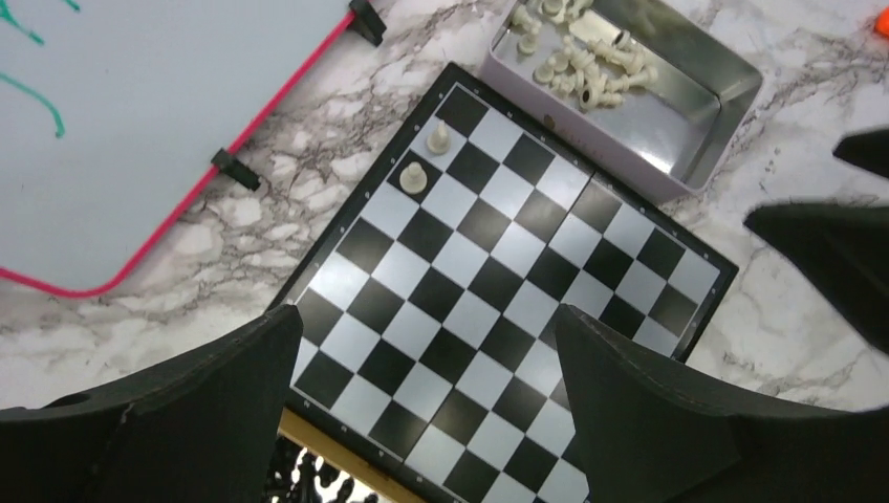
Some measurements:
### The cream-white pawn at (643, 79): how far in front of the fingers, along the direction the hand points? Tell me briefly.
Looks like 0.265 m.

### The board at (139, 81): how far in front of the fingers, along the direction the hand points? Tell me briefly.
Looks like 0.171 m.

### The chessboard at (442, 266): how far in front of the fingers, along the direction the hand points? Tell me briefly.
Looks like 0.130 m.

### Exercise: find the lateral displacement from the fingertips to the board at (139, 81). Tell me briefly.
From here, 0.174 m left.

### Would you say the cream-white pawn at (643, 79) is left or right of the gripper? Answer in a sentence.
For the cream-white pawn at (643, 79), it's right.

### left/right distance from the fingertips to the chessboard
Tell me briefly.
Best guess: 0.004 m right.

